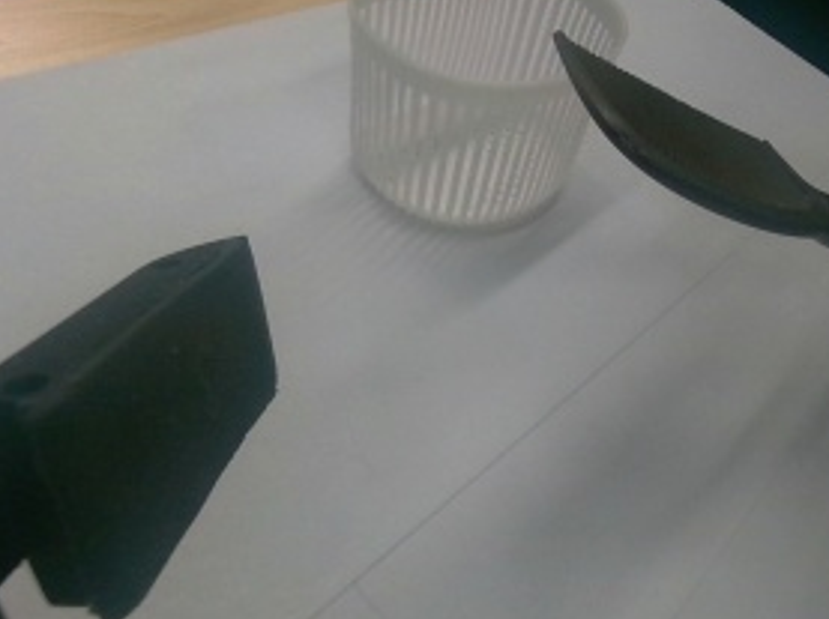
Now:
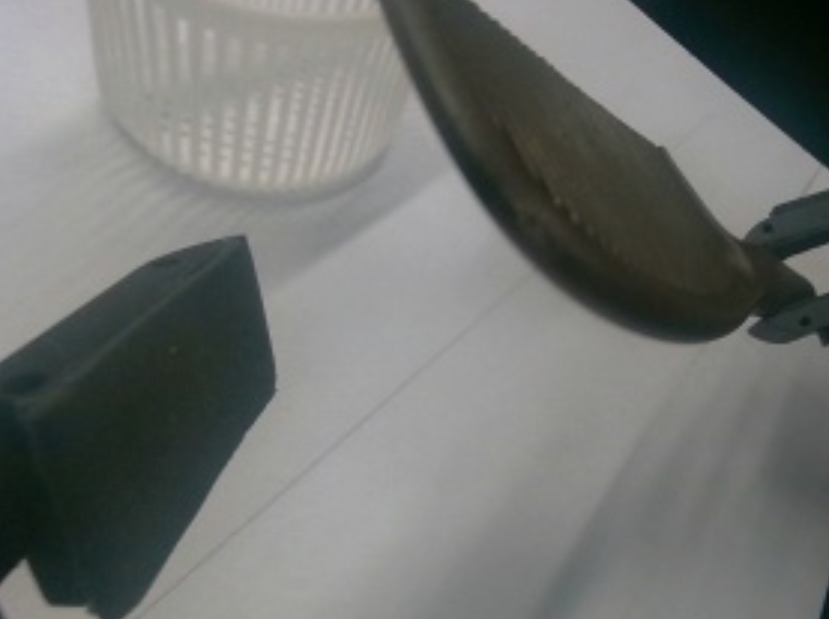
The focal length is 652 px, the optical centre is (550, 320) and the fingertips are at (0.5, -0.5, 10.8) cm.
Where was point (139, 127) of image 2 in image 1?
[377, 177]
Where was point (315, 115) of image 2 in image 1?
[503, 161]
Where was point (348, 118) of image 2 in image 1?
[530, 162]
